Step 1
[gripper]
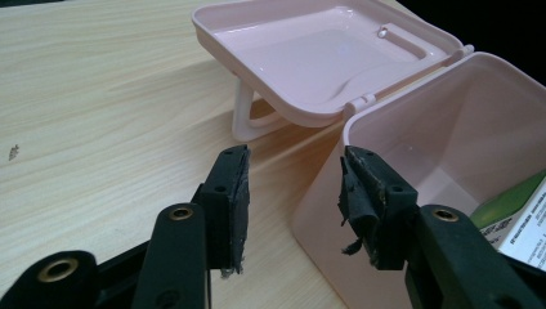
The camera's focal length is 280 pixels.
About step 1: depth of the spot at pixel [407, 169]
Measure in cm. About 32.0 cm.
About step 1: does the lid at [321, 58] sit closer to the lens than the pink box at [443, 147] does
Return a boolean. True
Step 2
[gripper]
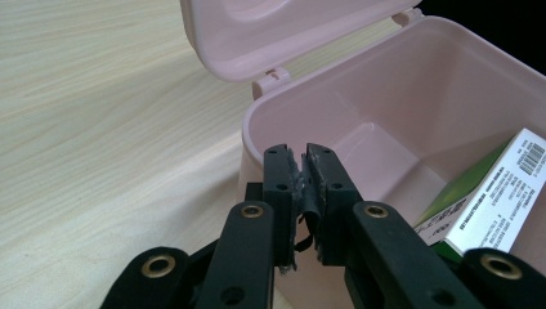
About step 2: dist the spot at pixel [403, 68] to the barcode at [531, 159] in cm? About 11.8 cm.
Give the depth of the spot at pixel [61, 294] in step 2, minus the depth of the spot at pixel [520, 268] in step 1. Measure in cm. 12.0 cm.
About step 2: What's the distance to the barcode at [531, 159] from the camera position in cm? About 19.4 cm.
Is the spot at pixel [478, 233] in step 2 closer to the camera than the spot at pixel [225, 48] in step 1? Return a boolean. True
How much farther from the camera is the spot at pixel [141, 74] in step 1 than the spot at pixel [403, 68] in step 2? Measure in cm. 6.3 cm.
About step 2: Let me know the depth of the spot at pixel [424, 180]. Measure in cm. About 28.6 cm.
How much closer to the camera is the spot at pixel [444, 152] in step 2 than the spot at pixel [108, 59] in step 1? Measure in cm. 4.4 cm.
